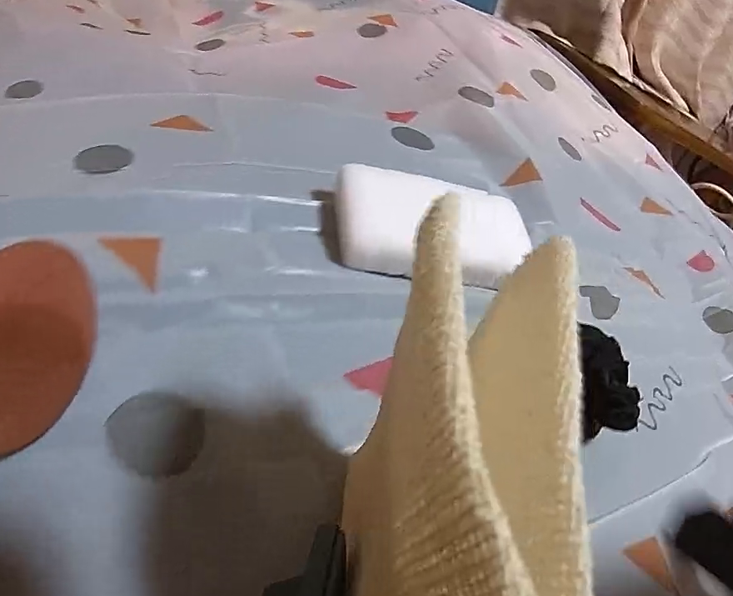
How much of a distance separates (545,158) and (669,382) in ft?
0.661

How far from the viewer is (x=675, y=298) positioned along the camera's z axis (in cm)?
32.1

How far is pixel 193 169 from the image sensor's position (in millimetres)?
241

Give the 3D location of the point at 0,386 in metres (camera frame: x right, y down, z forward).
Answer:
(-0.094, 0.017, 0.106)

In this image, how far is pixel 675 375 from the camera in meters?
0.256

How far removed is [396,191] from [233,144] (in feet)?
0.320

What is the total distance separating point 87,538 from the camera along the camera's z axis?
0.362ft

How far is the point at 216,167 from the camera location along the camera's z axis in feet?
0.812

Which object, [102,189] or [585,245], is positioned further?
[585,245]

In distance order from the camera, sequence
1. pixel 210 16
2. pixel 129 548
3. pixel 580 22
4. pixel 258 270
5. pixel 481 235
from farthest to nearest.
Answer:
1. pixel 580 22
2. pixel 210 16
3. pixel 481 235
4. pixel 258 270
5. pixel 129 548

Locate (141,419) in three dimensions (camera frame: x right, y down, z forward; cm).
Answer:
(-6.9, 3.4, 14.1)

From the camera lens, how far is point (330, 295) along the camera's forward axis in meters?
0.205

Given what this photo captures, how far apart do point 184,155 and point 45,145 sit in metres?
0.080

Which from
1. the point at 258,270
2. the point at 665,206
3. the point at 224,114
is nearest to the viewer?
the point at 258,270

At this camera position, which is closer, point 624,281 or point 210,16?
point 624,281

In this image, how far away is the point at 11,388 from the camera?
109 millimetres

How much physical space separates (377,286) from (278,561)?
0.407 ft

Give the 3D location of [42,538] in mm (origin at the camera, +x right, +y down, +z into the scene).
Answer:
(-88, 59, 105)

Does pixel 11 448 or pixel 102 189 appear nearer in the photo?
pixel 11 448

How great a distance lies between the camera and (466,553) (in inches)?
2.14

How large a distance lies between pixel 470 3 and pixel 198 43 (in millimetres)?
559

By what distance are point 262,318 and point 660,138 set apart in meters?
1.041

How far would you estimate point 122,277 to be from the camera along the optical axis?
176 millimetres
